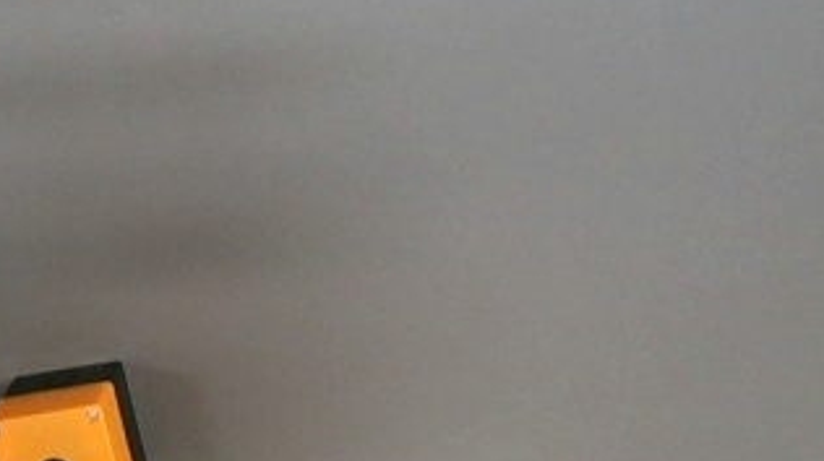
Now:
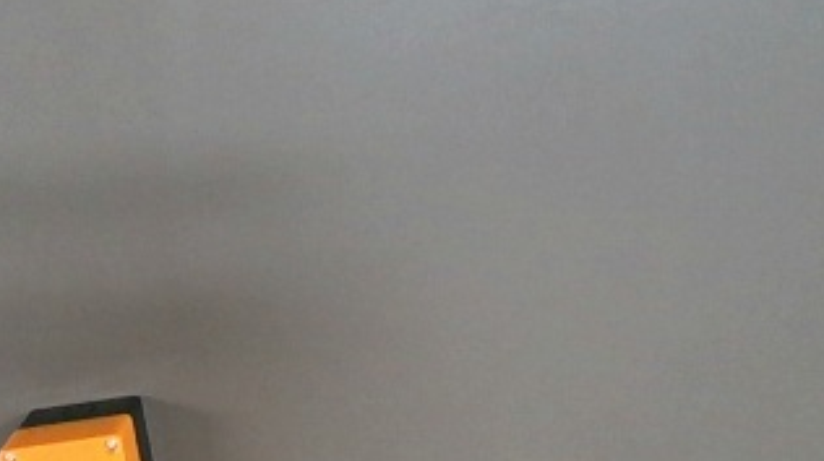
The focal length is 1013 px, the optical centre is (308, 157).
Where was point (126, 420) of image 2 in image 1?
[107, 388]
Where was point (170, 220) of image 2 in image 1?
[144, 188]
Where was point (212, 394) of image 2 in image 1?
[192, 358]
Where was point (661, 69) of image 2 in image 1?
[635, 25]
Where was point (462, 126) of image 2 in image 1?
[434, 87]
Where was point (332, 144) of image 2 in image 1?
[303, 109]
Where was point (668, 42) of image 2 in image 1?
out of view
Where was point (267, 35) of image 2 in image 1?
[234, 0]
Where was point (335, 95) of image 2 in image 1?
[304, 59]
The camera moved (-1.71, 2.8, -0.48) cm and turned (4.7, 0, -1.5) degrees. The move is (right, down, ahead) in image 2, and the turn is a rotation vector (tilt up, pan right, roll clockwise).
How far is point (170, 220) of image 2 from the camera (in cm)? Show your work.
Match in image 1: (144, 188)
Lens distortion: small
With the camera's turn undone = (144, 188) rotated by (-4.7, 0, 1.5) degrees = (141, 267)
Parallax in y = 267 - 220 = 47 px
Pixels from centre = 267 - 157 = 110 px
Depth = (focal length · move down - pixels from centre · move ahead) / parallax = (1013 · 2.8 - 110 · (-0.48)) / 47 = (2836.4 - (-52.8)) / 47 = 2889.2 / 47 = 61.5 cm
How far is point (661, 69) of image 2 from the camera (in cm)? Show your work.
Match in image 1: (635, 25)
Lens distortion: small
With the camera's turn undone = (635, 25) rotated by (-4.7, 0, 1.5) degrees = (635, 117)
Parallax in y = 117 - 69 = 48 px
Pixels from centre = 117 - 157 = -40 px
Depth = (focal length · move down - pixels from centre · move ahead) / parallax = (1013 · 2.8 - (-40) · (-0.48)) / 48 = (2836.4 - 19.2) / 48 = 2817.2 / 48 = 58.7 cm
